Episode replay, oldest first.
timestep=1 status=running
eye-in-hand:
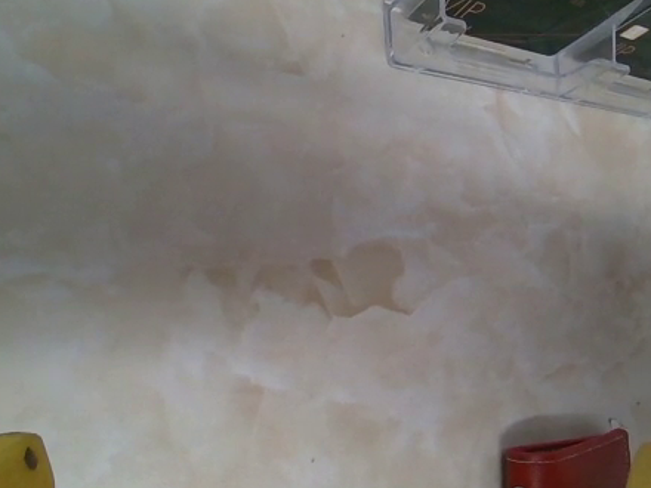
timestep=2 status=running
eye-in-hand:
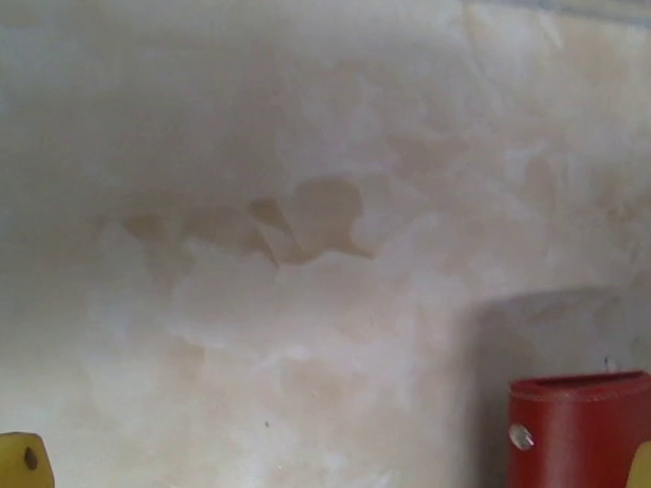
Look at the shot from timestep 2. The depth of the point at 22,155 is 14.6cm.
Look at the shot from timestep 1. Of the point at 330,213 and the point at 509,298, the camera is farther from the point at 509,298.
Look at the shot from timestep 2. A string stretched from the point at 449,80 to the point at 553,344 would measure 11.4cm.
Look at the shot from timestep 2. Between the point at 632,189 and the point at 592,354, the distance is 8.1cm.
